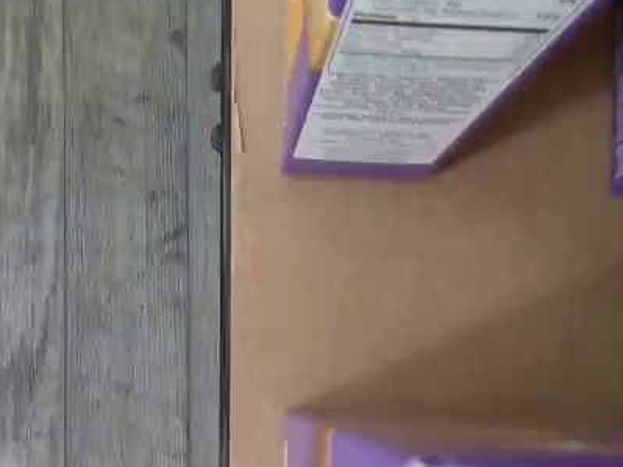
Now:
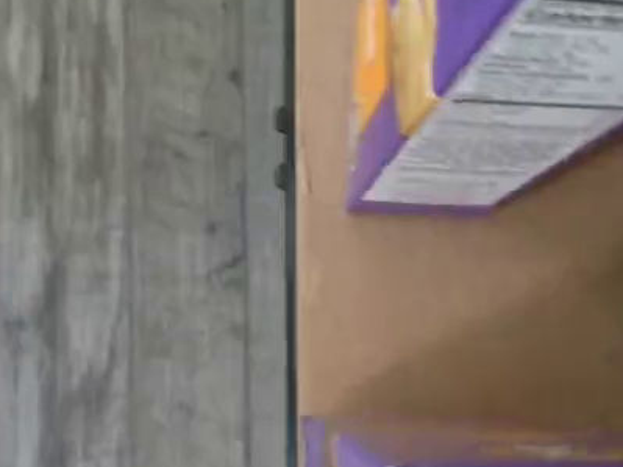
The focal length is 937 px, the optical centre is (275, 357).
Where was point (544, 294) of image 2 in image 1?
[492, 263]
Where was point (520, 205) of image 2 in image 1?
[468, 168]
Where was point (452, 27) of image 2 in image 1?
out of view
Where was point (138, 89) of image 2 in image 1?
[75, 50]
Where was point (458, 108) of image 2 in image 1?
[359, 32]
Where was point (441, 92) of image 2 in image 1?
[338, 11]
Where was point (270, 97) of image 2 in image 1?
[211, 56]
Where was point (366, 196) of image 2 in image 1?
[296, 153]
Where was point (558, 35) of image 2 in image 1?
out of view
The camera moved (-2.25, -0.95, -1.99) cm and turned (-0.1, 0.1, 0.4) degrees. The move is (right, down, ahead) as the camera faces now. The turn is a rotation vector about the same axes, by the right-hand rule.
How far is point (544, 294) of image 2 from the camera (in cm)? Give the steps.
Same point in image 1: (492, 263)
Lens distortion: small
Without the rotation = (492, 263) rotated by (0.1, -0.1, -0.4) degrees = (490, 260)
Disparity in x = 490 − 544 = -54 px
Pixels from centre = 490 − 275 = 215 px
Depth = (focal length × move right − pixels from centre × move ahead) / disparity = (937 × (-2.25) − 215 × (-1.99)) / (-54) = (-2108.25 − (-427.85)) / (-54) = -1680.4 / (-54) = 31.1 cm
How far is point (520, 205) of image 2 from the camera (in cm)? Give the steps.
Same point in image 1: (468, 168)
Lens distortion: small
Without the rotation = (468, 168) rotated by (0.1, -0.1, -0.4) degrees = (465, 165)
Disparity in x = 465 − 520 = -55 px
Pixels from centre = 465 − 275 = 190 px
Depth = (focal length × move right − pixels from centre × move ahead) / disparity = (937 × (-2.25) − 190 × (-1.99)) / (-55) = (-2108.25 − (-378.1)) / (-55) = -1730.15 / (-55) = 31.5 cm
